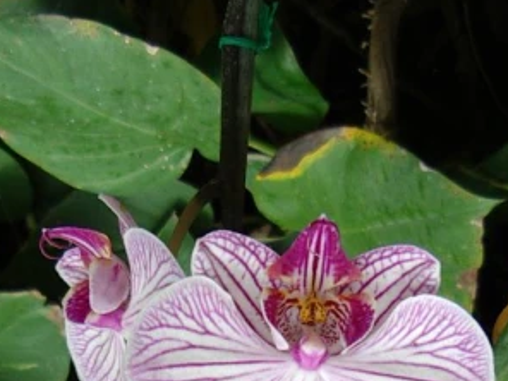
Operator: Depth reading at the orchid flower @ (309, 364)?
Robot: 43.6 centimeters
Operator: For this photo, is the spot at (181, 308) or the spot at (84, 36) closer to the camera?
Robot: the spot at (181, 308)
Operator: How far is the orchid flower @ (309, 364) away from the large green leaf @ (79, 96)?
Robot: 16.5 centimeters
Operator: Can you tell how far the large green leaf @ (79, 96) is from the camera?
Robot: 55.9 centimeters
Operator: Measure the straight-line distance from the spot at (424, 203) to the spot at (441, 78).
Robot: 13.5 centimeters
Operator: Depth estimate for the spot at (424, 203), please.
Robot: 53.2 centimeters
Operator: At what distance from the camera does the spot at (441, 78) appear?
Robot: 65.1 centimeters
